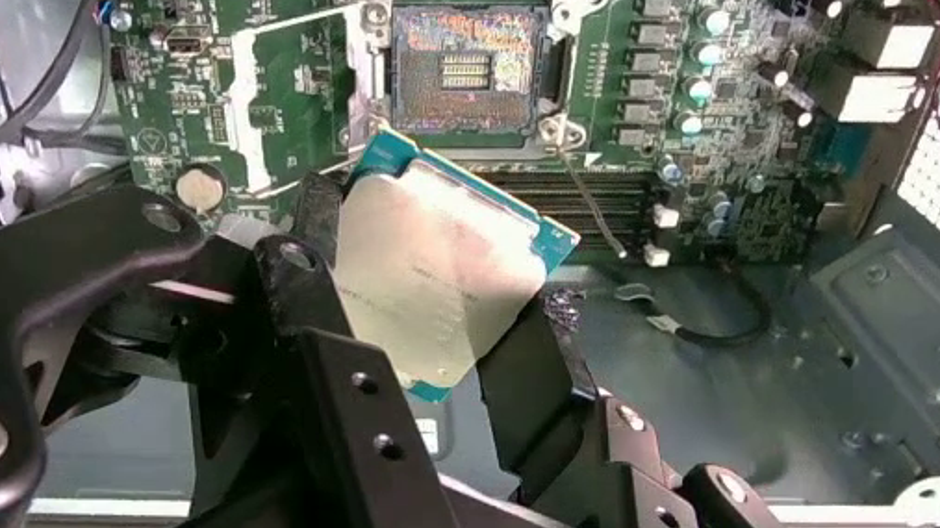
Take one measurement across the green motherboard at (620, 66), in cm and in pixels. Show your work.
True size ~ 30.0 cm
Edges: (112, 66), (920, 66)
Apparent size = 920 - 112 = 808 px
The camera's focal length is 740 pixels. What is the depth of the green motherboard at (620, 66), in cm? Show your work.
Distance = focal length * true size / apparent size = 740 * 30.0 / 808 = 27.5 cm
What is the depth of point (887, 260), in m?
0.27
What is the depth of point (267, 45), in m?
0.29
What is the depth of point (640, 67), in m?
0.28
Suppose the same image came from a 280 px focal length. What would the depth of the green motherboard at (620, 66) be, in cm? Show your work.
Distance = focal length * true size / apparent size = 280 * 30.0 / 808 = 10.4 cm
